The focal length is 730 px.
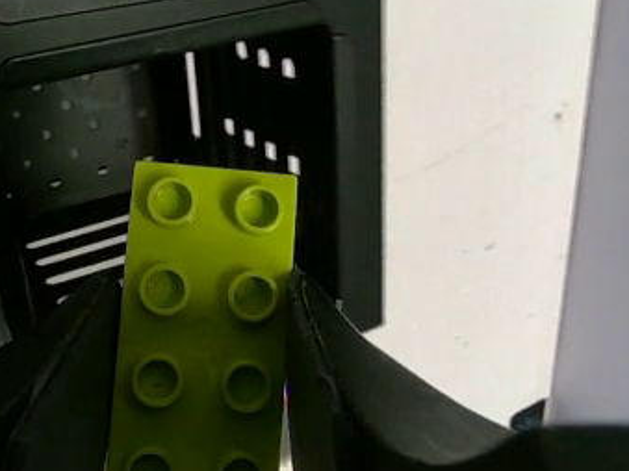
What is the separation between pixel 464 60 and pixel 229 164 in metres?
0.176

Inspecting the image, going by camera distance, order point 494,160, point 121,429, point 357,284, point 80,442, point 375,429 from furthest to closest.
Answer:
1. point 494,160
2. point 357,284
3. point 121,429
4. point 80,442
5. point 375,429

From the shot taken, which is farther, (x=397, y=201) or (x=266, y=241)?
(x=397, y=201)

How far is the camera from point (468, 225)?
0.410 m

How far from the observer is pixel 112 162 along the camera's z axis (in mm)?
254

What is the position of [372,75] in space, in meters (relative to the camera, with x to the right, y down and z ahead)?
(0.013, -0.037, 0.168)

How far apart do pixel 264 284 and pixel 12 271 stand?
5.1 cm

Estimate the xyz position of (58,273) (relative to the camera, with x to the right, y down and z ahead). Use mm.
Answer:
(-77, 12, 213)

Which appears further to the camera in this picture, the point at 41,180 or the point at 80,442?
the point at 41,180

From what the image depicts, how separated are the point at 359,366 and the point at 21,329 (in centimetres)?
8.4

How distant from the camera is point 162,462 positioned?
0.415 feet

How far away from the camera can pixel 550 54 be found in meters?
0.391

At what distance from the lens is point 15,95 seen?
0.226 meters

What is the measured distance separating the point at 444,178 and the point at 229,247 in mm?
267

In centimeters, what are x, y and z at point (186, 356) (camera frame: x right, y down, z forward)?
(-2.3, 2.2, 12.9)

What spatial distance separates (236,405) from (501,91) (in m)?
0.297

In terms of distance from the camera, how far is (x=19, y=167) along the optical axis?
0.770 ft

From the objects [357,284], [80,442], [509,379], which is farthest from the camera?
[509,379]

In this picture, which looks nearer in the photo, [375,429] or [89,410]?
[375,429]

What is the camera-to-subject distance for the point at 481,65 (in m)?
0.369

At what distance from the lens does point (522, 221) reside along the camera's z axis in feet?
1.425

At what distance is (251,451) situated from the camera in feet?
0.424

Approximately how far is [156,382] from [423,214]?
277 millimetres
